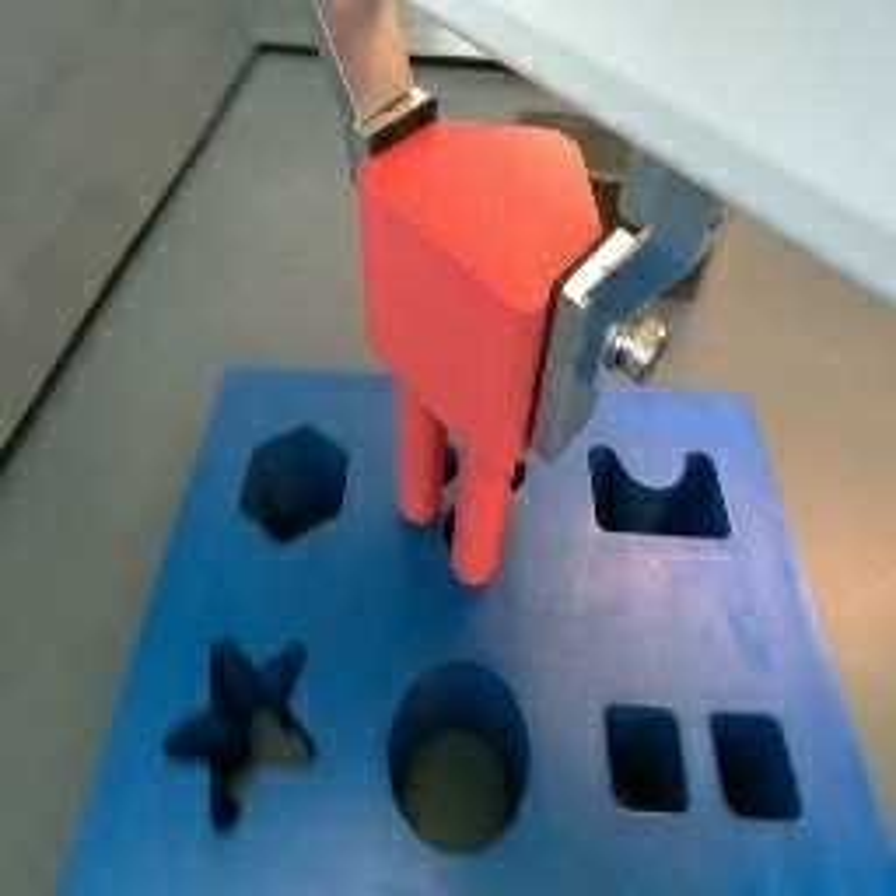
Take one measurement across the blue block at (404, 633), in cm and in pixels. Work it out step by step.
Actual span ≈ 22.7 cm
Opposite edges: (145, 633), (820, 633)
Span in the image = 820 − 145 = 675 px
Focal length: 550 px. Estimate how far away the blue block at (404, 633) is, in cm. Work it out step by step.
Depth = focal length × actual span ÷ span in the image = 550 × 22.7 ÷ 675 = 18.5 cm
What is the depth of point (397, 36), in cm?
12.7
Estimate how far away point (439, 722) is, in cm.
20.8
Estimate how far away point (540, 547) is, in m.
0.199
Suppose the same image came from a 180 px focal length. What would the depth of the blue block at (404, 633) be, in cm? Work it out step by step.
Depth = focal length × actual span ÷ span in the image = 180 × 22.7 ÷ 675 = 6.1 cm
